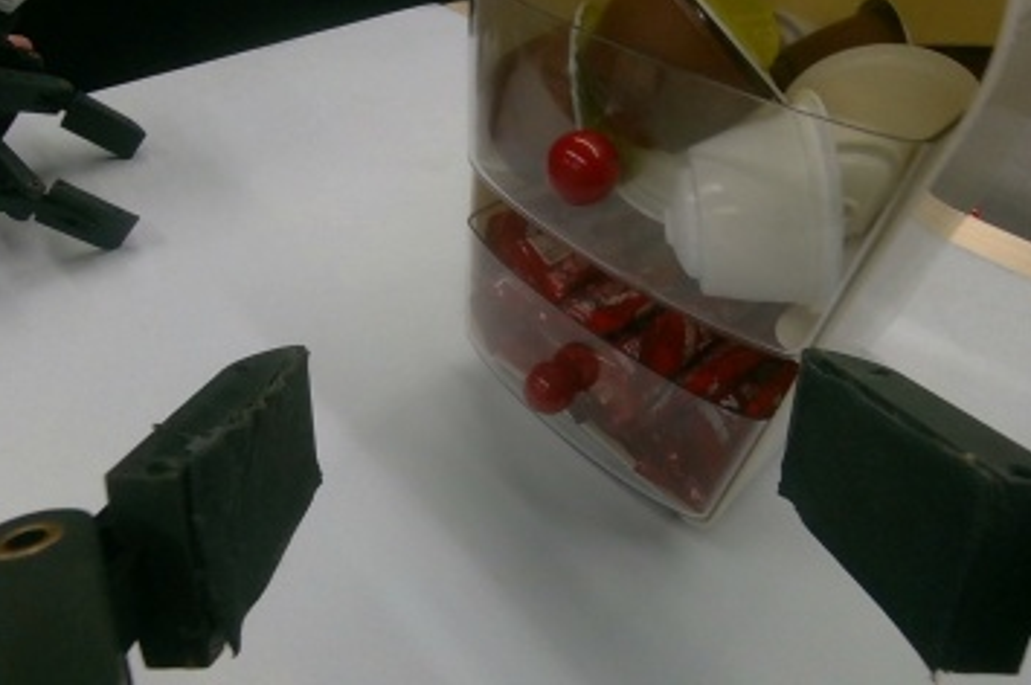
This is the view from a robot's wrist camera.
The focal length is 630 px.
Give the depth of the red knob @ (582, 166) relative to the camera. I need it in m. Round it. Somewhere near 0.16 m.
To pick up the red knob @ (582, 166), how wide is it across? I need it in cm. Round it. 2 cm or so.
